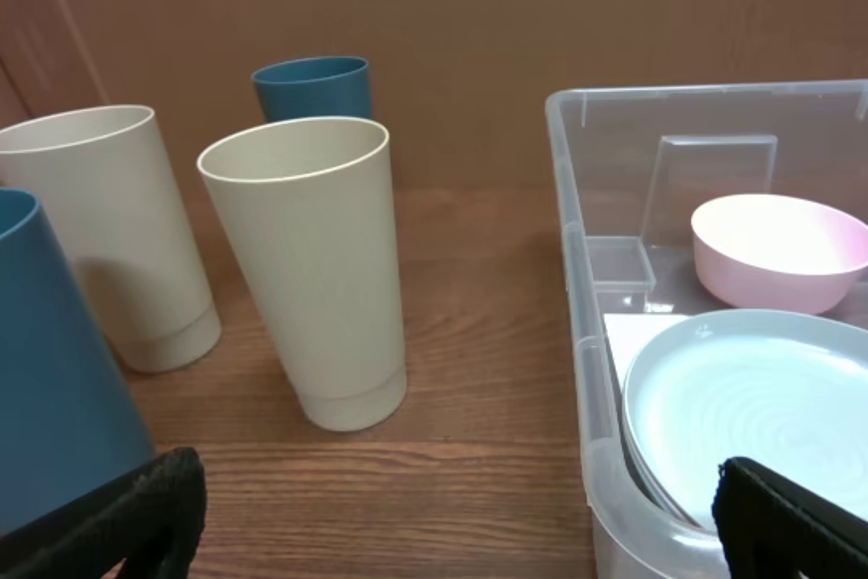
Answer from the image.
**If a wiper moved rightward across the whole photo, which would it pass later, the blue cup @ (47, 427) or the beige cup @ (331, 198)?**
the beige cup

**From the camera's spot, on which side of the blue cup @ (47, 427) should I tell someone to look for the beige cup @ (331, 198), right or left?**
right

